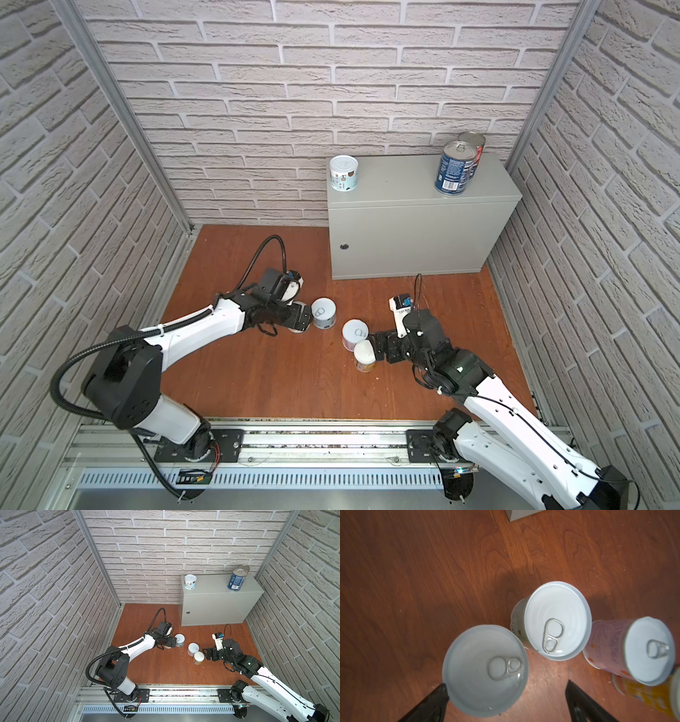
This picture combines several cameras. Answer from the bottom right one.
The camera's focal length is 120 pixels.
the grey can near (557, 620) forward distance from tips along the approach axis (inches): 2
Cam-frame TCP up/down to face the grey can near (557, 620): up
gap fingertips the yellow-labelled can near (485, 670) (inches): 1
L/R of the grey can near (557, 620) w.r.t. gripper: right
